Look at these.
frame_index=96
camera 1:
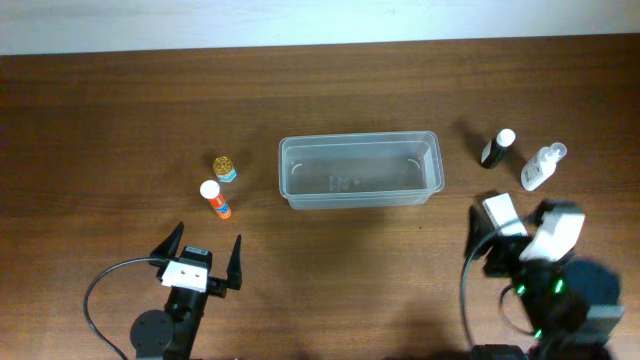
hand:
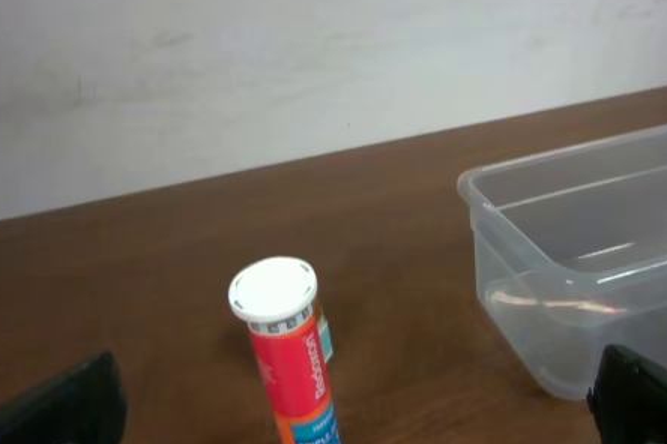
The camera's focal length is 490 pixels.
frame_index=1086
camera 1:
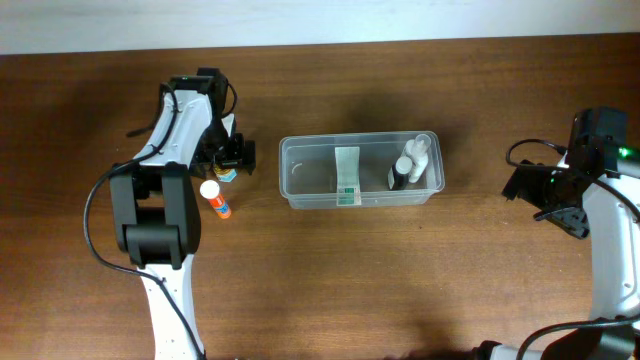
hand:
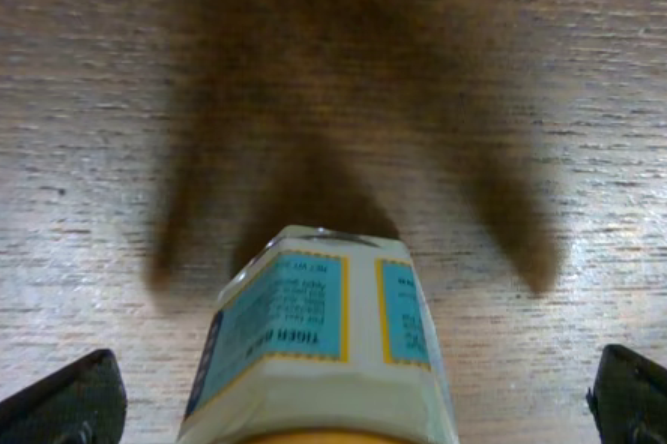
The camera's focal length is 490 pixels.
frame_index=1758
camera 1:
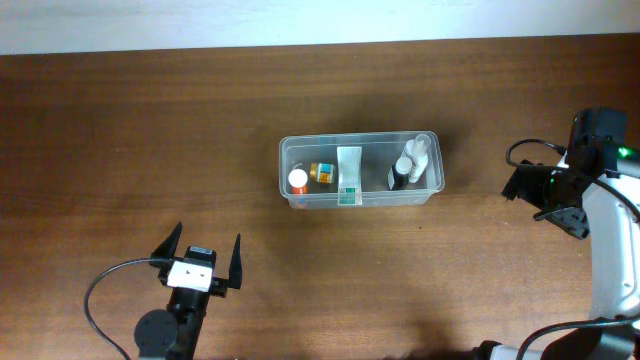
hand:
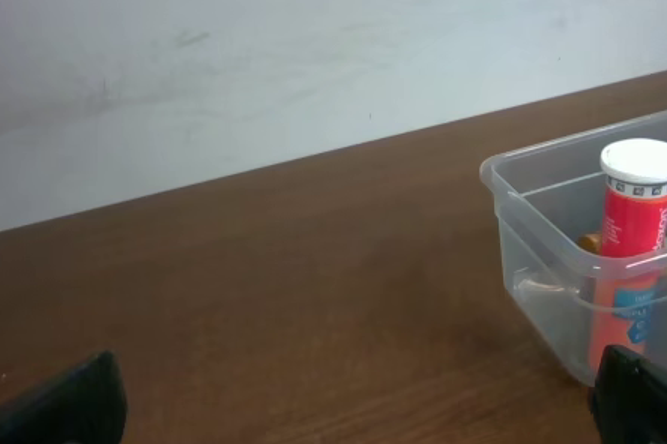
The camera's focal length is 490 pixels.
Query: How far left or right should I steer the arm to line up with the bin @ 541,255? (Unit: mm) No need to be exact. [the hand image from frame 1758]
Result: right: 100 millimeters
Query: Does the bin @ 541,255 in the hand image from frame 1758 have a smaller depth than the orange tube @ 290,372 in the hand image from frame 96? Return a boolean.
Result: false
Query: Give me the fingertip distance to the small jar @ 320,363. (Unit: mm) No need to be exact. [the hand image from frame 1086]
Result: ~34 millimeters
